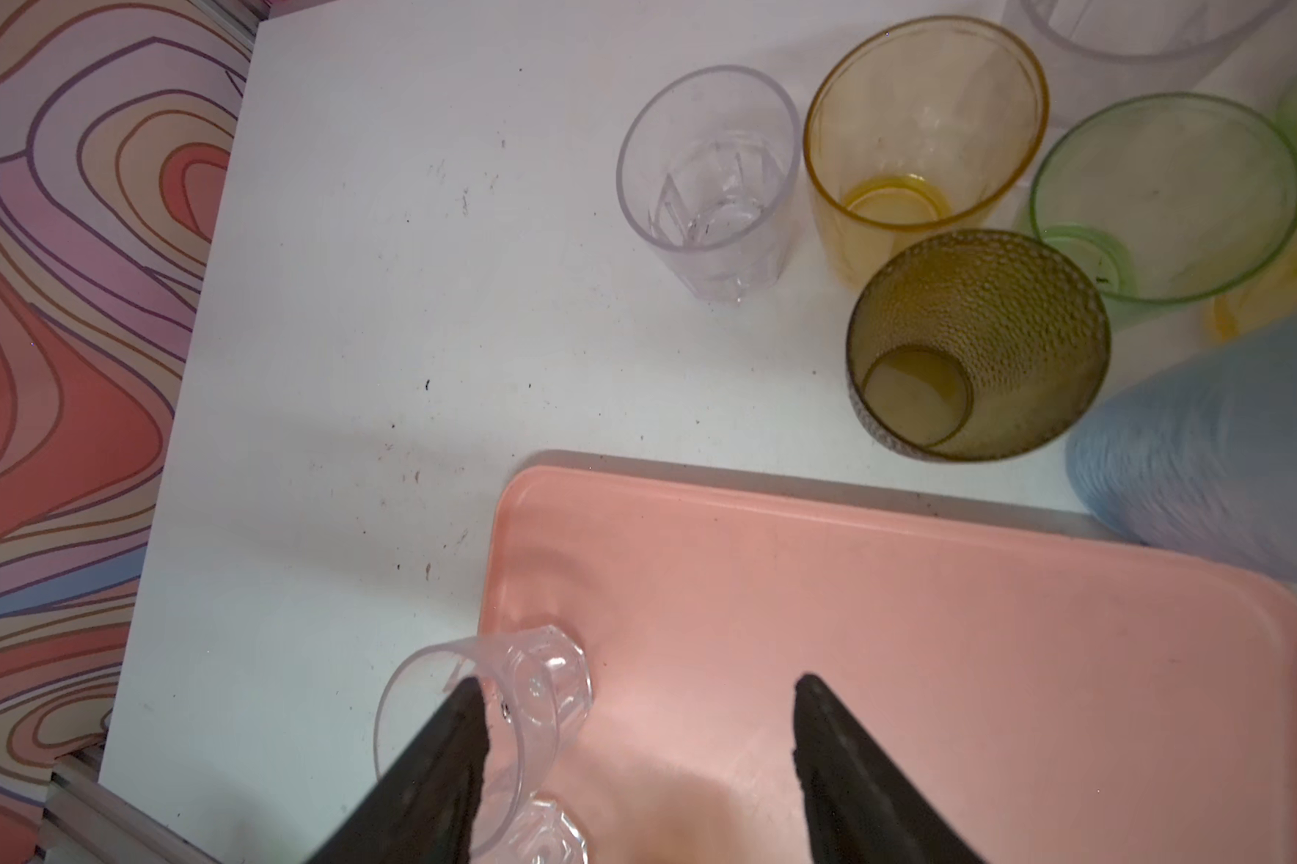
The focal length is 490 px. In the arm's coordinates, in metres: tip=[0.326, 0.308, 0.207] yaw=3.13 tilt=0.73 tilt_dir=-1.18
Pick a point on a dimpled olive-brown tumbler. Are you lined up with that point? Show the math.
Dimpled olive-brown tumbler: pixel (978, 352)
Where the gripper would land if it went straight down: (753, 591)
Gap right in the picture ≈ 0.111 m
Gap up in the picture ≈ 0.107 m
Picture right, in the arm's axes = (cos(yaw), sin(yaw)) = (cos(3.13), sin(3.13)) = (-1.000, 0.012)
Picture up, in the arm's axes = (-sin(yaw), cos(yaw)) = (-0.012, -1.000)
Move = gap right × picture right + gap up × picture up = 0.111 × (-1.000, 0.012) + 0.107 × (-0.012, -1.000) = (-0.112, -0.106) m
New position = tip + move = (0.326, 0.308) + (-0.112, -0.106) = (0.214, 0.202) m
Length of the move = √((-0.112)² + (-0.106)²) = 0.154 m
Lined up (within 0.02 m)? 0.154 ≥ 0.02, so no
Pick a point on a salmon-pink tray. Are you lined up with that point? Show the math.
Salmon-pink tray: pixel (1091, 691)
Where the gripper would land if it went straight down: (753, 591)
Gap right in the picture ≈ 0.145 m
Gap up in the picture ≈ -0.034 m
Picture right, in the arm's axes = (cos(yaw), sin(yaw)) = (cos(3.13), sin(3.13)) = (-1.000, 0.012)
Picture up, in the arm's axes = (-sin(yaw), cos(yaw)) = (-0.012, -1.000)
Move = gap right × picture right + gap up × picture up = 0.145 × (-1.000, 0.012) + (-0.034) × (-0.012, -1.000) = (-0.145, 0.036) m
New position = tip + move = (0.326, 0.308) + (-0.145, 0.036) = (0.181, 0.344) m
Length of the move = √((-0.145)² + 0.036²) = 0.149 m
Lined up (within 0.02 m)? 0.149 ≥ 0.02, so no
